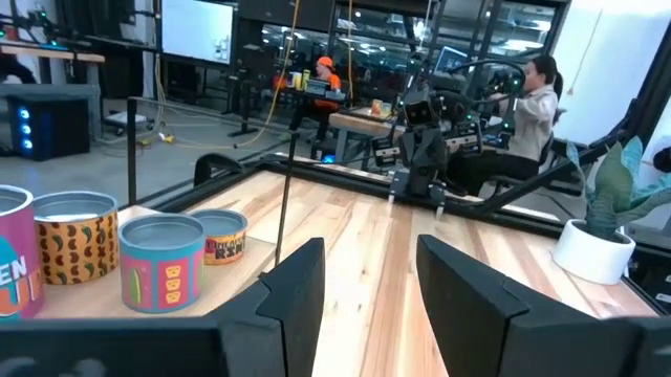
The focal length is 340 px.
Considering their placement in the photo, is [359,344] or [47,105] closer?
[359,344]

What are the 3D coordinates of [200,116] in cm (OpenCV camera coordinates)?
(-180.3, -98.8, 443.0)

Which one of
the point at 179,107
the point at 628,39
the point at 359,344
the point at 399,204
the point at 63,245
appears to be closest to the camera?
the point at 63,245

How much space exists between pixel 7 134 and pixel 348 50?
3.15m

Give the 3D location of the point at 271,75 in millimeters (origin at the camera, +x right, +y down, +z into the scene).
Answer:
(-738, -1272, 3704)

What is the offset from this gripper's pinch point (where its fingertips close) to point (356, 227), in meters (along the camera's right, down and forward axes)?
(0.022, 0.043, 0.486)

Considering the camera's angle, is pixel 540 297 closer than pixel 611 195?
Yes

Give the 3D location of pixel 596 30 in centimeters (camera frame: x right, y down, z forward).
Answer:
(262.3, -164.5, 342.1)

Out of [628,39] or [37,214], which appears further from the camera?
[628,39]

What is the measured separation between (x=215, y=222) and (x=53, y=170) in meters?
3.19

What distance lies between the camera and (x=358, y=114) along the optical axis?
7.140 feet

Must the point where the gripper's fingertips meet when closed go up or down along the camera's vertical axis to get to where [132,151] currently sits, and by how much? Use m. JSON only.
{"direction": "up", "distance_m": 0.069}

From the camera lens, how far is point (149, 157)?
327.9 centimetres

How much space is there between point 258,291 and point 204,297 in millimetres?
257

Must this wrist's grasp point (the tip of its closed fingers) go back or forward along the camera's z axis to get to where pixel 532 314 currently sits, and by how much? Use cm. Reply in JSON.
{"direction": "back", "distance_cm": 5.1}

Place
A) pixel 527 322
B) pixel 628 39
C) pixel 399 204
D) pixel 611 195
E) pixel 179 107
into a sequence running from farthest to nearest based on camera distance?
pixel 179 107
pixel 628 39
pixel 399 204
pixel 611 195
pixel 527 322

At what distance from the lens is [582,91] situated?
139.91 inches

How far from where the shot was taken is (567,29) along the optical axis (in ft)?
11.44

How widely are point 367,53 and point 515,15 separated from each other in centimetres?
163.4

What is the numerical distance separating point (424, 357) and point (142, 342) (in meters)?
0.35

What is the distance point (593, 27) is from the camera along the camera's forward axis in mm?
3422

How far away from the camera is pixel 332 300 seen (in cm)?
39.6

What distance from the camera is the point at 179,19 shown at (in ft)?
11.63

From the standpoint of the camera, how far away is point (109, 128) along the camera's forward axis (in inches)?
145.57

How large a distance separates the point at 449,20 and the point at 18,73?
13.479ft

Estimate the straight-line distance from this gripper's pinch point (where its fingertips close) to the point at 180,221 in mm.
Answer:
242

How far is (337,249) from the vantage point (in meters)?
0.51
